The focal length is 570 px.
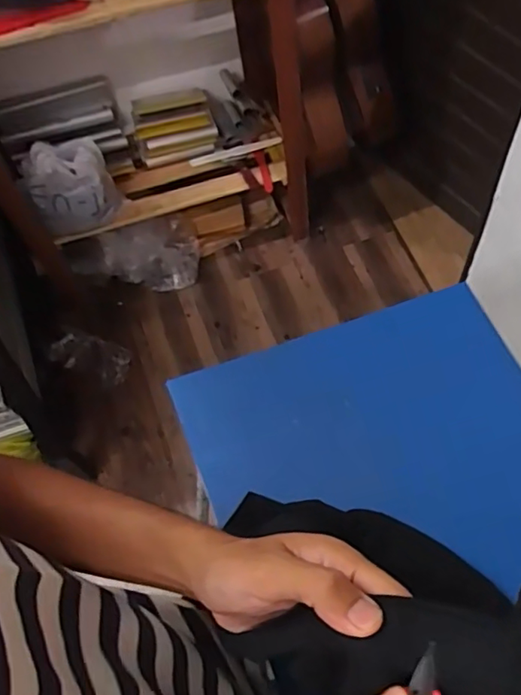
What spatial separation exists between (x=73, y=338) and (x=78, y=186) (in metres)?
0.465

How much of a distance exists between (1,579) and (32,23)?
1.316m

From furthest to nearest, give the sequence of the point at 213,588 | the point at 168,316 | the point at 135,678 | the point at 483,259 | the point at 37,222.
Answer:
the point at 168,316 → the point at 37,222 → the point at 483,259 → the point at 135,678 → the point at 213,588

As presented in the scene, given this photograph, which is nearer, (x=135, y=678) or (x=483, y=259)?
(x=135, y=678)

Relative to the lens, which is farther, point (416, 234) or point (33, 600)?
point (416, 234)

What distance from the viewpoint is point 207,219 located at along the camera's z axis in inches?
80.43

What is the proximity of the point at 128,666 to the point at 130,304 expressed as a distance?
1.650 m

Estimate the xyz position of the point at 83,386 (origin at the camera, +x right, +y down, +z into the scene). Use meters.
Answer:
(-0.538, 0.135, 1.840)

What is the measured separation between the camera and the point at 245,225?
81.27 inches

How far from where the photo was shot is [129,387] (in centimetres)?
177.2

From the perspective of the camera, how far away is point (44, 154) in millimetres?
1634

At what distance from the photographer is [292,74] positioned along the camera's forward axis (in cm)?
165.2

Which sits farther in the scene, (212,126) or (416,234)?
(416,234)

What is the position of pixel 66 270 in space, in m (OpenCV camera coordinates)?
(-0.584, -0.218, 1.901)

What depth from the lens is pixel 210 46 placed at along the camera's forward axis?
72.62 inches

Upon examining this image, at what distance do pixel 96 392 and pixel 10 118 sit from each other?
2.606 ft

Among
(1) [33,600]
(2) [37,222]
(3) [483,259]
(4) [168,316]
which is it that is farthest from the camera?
(4) [168,316]

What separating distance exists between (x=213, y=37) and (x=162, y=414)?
1080 mm

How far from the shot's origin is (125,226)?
1814 mm

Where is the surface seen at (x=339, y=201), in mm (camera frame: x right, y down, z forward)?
(279, -480, 2036)

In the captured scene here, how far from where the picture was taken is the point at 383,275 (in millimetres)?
1939

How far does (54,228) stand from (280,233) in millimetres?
763

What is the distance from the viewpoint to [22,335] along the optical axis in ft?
6.076
